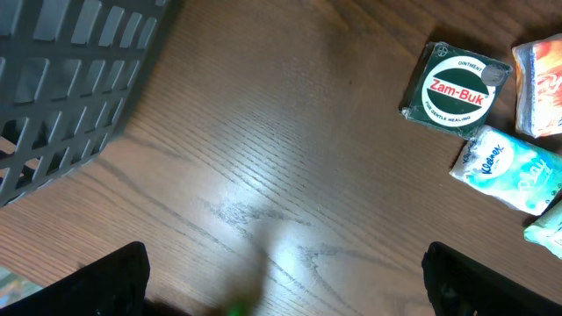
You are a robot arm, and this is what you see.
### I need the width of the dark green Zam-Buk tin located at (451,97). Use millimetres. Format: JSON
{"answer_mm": 64}

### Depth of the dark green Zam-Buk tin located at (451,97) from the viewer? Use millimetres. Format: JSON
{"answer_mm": 230}

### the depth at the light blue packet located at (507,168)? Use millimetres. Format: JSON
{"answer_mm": 233}

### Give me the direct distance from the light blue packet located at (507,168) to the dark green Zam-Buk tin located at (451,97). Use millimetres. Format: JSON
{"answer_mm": 75}

